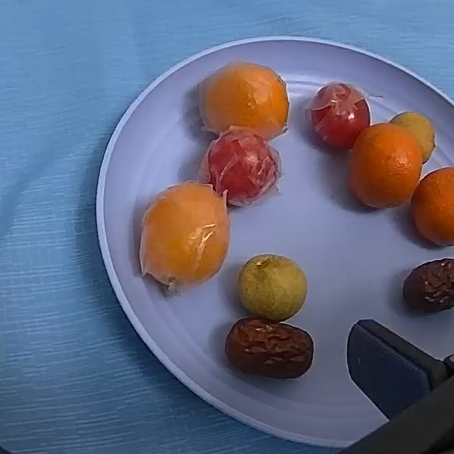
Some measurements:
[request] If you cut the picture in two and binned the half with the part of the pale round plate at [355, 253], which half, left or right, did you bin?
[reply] right
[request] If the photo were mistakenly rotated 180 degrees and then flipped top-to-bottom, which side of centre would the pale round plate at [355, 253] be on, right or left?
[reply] left
